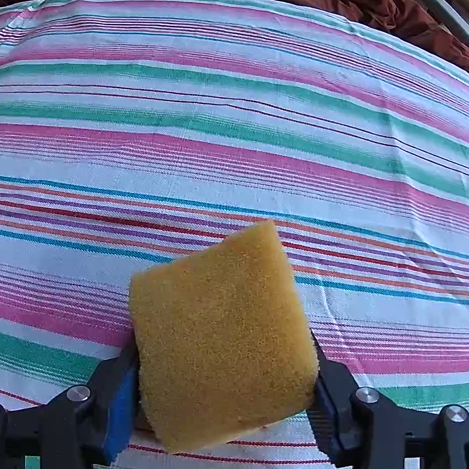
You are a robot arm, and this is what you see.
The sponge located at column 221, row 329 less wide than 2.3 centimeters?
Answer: no
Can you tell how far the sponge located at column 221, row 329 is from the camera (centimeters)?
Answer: 9.4 centimeters
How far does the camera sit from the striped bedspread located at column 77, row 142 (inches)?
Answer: 6.1 inches
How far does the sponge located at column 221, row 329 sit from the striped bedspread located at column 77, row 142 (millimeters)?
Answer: 129 millimeters
